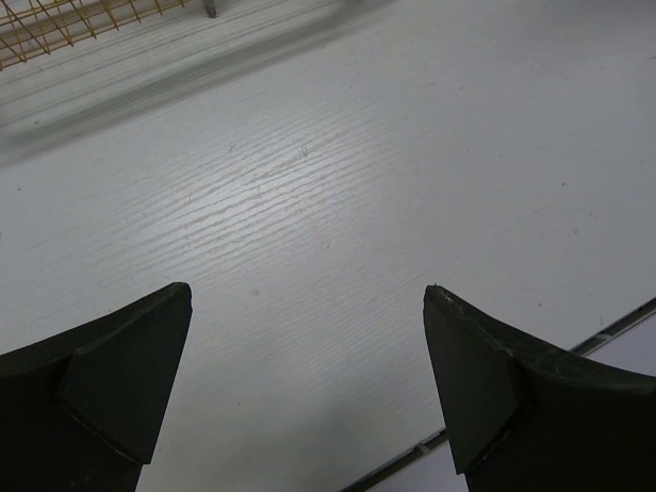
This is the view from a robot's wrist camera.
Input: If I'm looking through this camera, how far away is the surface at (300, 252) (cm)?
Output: 27.3 cm
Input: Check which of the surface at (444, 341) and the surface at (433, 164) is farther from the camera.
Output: the surface at (433, 164)
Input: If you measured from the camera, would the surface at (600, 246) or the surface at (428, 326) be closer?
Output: the surface at (428, 326)
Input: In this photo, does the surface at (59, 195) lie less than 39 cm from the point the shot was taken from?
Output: yes
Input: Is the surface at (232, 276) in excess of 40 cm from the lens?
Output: no
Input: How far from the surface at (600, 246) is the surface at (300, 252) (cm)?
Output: 21.4 cm
